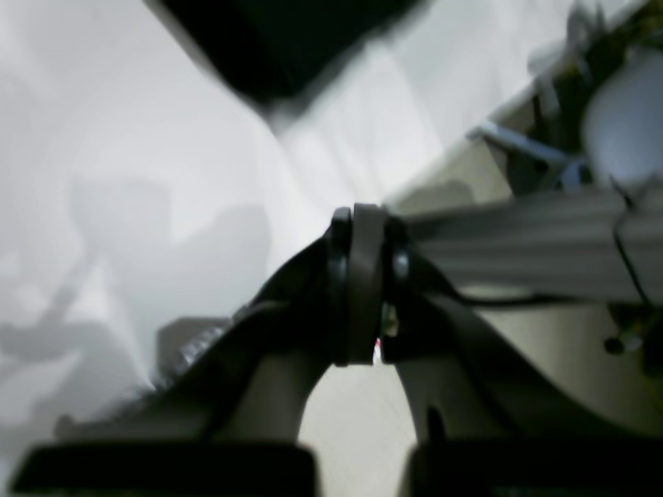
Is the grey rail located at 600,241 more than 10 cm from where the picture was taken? Yes.
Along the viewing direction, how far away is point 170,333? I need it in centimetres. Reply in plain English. The camera is separated from point 170,333 by 22.9 cm.
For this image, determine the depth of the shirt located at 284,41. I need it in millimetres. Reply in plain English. The shirt located at 284,41 has a depth from the camera of 250 mm.
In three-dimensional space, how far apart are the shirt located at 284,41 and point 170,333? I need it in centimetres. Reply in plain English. The vector from the shirt located at 284,41 to point 170,333 has a length of 19.8 cm.
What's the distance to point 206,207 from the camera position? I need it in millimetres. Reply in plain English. Relative to the camera, point 206,207 sits at a depth of 236 mm.
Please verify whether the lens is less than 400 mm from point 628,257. Yes.
